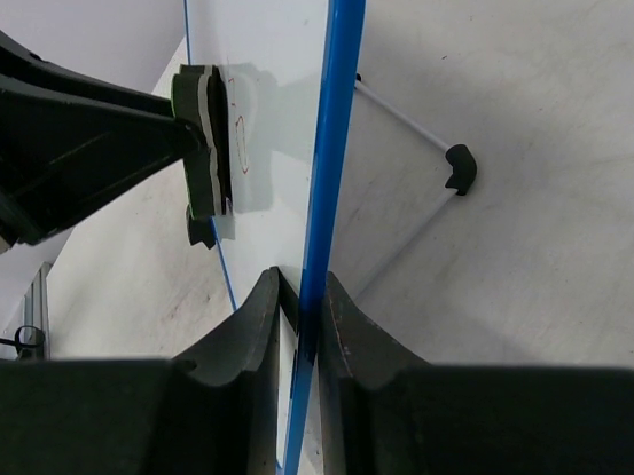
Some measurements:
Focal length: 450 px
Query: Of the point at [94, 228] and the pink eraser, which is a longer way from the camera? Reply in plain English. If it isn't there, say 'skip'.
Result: skip
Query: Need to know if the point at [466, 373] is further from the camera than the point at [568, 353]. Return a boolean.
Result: False
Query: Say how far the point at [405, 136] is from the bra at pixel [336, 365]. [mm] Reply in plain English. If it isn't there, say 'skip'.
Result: skip
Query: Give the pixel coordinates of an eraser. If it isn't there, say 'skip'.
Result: [209, 145]
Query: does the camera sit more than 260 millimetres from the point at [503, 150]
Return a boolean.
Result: False
